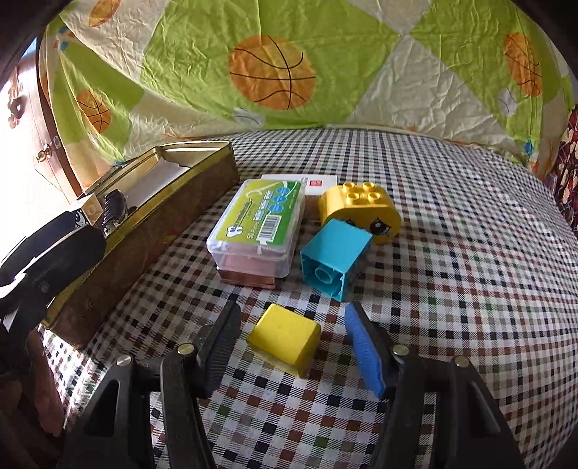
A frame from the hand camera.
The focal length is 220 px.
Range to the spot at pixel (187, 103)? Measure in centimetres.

Around 36.0 cm.

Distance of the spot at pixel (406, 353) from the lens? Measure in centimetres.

About 6.9 cm from the camera.

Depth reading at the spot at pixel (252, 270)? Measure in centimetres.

13.5 cm.

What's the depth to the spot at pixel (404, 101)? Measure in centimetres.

Close to 29.3 cm.

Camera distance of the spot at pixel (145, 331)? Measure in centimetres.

Close to 12.9 cm.

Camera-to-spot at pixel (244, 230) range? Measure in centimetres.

Around 13.0 cm.

